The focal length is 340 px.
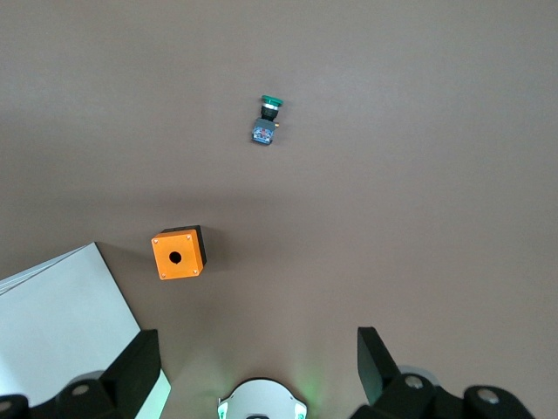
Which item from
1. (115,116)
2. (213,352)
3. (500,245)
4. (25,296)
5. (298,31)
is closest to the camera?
(25,296)

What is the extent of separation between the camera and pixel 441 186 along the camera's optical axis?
0.62 m

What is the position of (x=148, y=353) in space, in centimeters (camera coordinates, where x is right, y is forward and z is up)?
(-5.4, 13.8, -5.9)

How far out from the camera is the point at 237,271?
66.7cm

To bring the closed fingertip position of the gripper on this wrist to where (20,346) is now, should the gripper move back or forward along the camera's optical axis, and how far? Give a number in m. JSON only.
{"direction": "forward", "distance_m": 0.259}

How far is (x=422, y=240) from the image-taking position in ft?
2.12

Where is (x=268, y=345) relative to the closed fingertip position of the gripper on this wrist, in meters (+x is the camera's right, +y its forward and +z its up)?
(-0.016, 0.539, -0.221)

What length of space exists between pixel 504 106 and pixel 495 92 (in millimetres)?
31

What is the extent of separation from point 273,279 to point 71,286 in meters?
0.35

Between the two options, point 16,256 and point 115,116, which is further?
point 16,256

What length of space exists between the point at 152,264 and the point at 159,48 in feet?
1.31

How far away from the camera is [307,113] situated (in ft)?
1.95

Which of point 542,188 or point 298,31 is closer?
point 298,31

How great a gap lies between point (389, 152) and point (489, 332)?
1.416 feet

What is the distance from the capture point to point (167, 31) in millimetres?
568

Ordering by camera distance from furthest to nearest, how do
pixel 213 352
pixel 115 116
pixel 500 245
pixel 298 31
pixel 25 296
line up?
1. pixel 213 352
2. pixel 500 245
3. pixel 115 116
4. pixel 298 31
5. pixel 25 296

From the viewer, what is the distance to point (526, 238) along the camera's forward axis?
2.098 feet

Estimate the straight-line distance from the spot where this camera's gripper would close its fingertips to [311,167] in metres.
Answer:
0.48

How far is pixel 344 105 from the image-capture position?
1.935ft

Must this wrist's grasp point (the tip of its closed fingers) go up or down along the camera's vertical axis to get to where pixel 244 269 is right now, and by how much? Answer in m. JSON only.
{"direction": "down", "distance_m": 0.055}

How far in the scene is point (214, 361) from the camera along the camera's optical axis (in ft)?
2.35

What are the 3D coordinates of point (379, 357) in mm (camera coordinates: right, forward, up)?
(36, 121, -53)

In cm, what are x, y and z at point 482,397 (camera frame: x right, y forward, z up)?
(5.7, 9.5, -5.3)

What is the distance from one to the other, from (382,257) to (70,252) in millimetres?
594

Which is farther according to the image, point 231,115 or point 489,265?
point 489,265

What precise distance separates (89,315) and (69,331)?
0.06m

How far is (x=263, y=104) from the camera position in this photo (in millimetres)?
592
